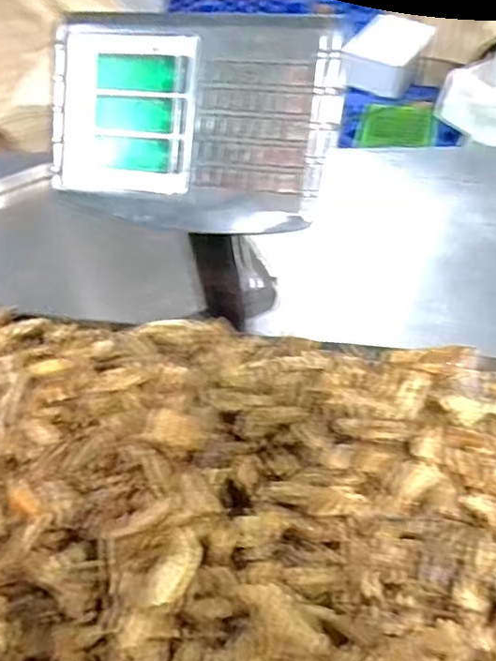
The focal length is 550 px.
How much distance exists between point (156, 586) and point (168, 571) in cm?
1.4

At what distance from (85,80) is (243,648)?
468mm

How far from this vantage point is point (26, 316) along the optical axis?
629 millimetres

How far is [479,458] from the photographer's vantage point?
49.6cm

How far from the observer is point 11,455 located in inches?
19.15

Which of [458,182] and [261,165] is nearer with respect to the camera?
[261,165]

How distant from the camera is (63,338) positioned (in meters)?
0.618

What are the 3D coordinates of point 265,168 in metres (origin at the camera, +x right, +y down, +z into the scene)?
(0.014, -0.127, 0.431)

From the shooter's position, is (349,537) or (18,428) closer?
(349,537)

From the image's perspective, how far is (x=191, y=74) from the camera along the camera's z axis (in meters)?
0.434

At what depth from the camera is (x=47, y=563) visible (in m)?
0.434

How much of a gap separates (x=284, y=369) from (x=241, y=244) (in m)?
0.272

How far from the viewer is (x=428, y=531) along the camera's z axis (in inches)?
17.55

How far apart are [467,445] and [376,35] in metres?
1.708

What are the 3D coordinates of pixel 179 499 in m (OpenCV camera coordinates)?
(-0.056, 0.139, 0.447)

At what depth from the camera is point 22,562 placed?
0.431 metres

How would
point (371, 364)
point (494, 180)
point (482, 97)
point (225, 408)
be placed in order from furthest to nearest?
point (482, 97) > point (494, 180) > point (371, 364) > point (225, 408)

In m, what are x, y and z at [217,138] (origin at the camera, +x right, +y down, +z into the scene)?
(-0.024, -0.153, 0.437)

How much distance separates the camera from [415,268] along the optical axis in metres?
0.822

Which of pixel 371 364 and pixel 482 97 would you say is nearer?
pixel 371 364

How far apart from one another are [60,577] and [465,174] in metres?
0.791

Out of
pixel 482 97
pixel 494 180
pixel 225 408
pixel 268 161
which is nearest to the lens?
pixel 268 161

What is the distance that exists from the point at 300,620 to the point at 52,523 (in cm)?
20.6
